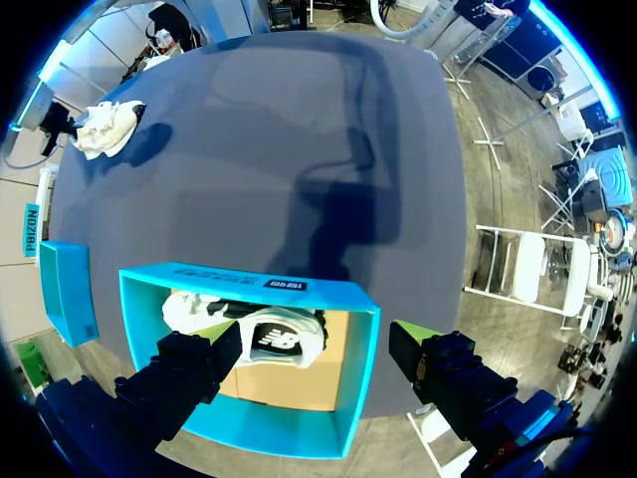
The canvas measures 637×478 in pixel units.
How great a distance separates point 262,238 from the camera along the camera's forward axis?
35.2cm

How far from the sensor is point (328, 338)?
34.9 cm

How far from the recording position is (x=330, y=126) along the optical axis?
35.3cm

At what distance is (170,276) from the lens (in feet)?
0.789

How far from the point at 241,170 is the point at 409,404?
629mm

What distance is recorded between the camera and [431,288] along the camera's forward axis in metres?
0.355

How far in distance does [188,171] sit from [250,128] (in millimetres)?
152

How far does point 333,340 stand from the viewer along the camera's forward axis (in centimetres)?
34.9

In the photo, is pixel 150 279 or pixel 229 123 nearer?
pixel 150 279

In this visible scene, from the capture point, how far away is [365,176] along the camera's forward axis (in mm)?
354

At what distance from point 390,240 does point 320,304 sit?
0.199 m

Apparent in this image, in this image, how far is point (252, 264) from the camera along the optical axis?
352mm

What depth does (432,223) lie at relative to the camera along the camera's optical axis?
355mm

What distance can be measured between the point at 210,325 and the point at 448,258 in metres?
0.434

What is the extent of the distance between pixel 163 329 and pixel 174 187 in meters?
0.290

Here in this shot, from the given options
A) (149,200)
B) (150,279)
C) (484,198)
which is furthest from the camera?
(484,198)

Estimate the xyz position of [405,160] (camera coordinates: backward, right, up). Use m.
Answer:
(-0.354, 0.169, 0.158)

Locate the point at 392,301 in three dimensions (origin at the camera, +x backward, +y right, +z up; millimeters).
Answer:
(-354, 137, -104)

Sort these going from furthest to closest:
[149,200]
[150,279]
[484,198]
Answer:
[484,198] > [149,200] > [150,279]

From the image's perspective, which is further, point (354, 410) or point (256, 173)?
point (256, 173)

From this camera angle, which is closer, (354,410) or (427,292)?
(354,410)

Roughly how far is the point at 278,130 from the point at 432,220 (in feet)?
1.107

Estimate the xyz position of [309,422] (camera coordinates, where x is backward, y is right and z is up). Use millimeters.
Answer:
(-308, -16, -358)
